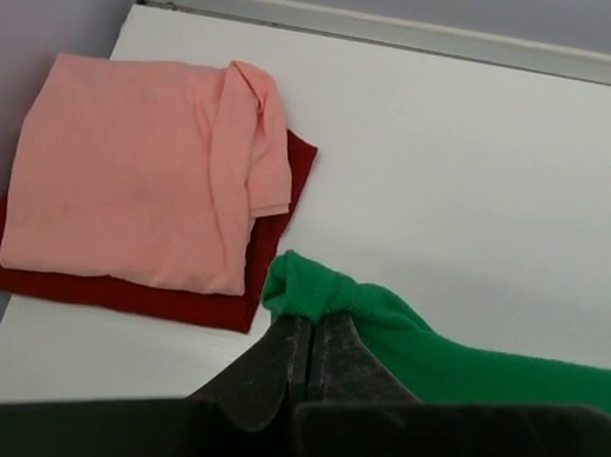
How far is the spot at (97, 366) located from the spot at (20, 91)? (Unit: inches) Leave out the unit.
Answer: 10.1
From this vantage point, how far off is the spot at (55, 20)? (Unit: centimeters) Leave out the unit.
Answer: 53.1
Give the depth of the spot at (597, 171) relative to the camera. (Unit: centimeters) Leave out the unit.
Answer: 48.4
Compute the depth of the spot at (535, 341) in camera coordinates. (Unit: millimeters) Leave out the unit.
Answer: 438
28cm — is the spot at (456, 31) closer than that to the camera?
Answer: no
